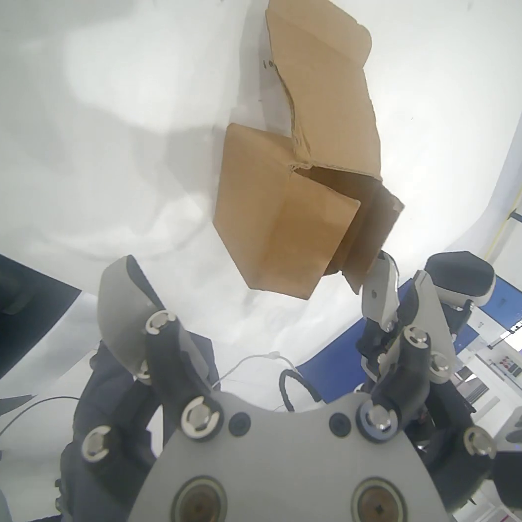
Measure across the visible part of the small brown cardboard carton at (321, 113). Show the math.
Physical span ≈ 18.4 cm
Edge pixels: (296, 296), (336, 7)
Apparent span = √((336 - 296)² + (296 - 7)²) = 292 px
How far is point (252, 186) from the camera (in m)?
0.138
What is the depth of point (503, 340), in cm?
456.4
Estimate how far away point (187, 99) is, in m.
0.137
